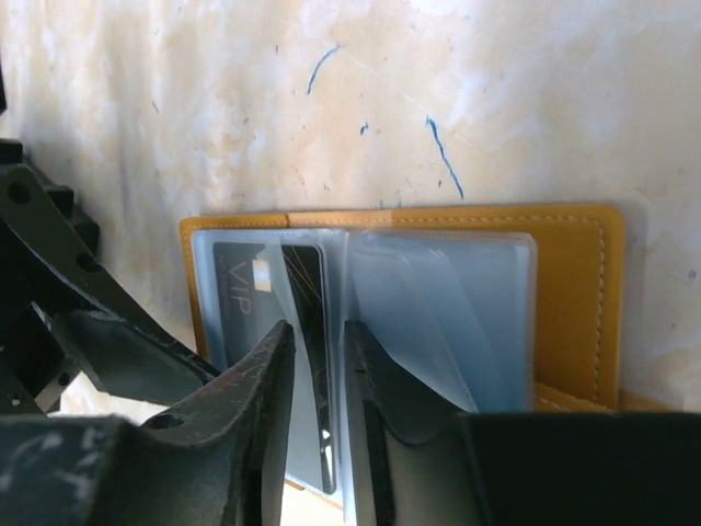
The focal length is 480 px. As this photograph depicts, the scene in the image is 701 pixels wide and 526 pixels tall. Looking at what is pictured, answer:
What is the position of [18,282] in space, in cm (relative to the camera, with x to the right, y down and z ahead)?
(-12.5, 0.7, 17.2)

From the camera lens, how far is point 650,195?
10.3 cm

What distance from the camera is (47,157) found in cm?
30.5

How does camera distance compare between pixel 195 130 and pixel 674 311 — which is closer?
pixel 674 311

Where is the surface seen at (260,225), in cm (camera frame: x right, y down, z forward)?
(-3.4, -1.4, 17.8)

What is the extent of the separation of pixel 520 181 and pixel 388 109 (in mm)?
46

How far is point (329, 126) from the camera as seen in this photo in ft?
0.508

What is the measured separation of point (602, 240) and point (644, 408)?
1.52 inches

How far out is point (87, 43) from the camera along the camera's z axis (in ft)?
0.838

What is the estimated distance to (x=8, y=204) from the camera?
15.7cm

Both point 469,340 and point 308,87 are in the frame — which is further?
point 308,87

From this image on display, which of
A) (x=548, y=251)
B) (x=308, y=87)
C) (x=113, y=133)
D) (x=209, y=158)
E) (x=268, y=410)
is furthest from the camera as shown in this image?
(x=113, y=133)

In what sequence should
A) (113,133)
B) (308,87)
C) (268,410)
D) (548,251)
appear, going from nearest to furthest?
(268,410) < (548,251) < (308,87) < (113,133)

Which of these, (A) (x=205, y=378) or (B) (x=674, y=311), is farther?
(A) (x=205, y=378)

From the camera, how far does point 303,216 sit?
0.165 meters

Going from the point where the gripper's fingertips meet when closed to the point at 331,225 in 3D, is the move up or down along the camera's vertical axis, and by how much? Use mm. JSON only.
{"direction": "up", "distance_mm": 34}

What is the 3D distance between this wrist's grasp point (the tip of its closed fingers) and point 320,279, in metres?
0.016

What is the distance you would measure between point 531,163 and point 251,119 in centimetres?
10.6

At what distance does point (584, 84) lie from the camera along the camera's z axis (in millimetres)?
108

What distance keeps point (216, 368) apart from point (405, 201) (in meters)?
0.098

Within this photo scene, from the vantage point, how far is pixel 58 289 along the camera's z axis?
0.168 m

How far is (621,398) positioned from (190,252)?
170 millimetres

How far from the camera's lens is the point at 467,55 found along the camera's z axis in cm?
12.4

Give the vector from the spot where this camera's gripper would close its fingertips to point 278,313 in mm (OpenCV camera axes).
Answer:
(-16, -3, 18)

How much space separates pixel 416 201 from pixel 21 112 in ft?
1.091

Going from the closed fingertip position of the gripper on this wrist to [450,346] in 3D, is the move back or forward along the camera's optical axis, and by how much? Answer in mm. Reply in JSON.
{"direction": "back", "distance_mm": 23}

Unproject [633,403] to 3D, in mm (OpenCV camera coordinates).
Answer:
(64, 32, 108)
